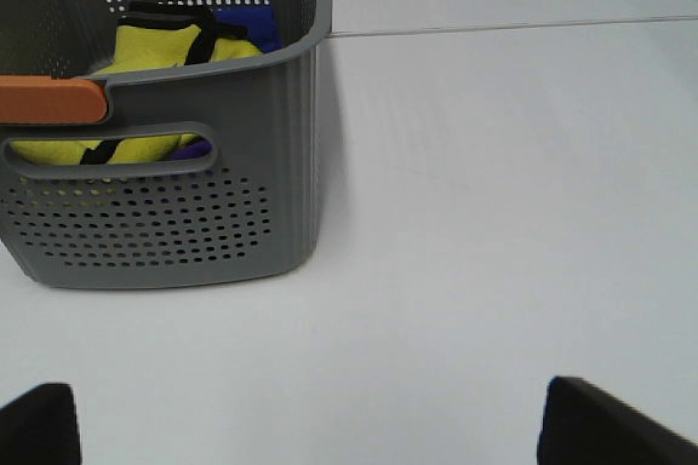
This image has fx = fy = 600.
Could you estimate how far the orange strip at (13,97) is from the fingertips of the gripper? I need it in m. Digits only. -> 0.250
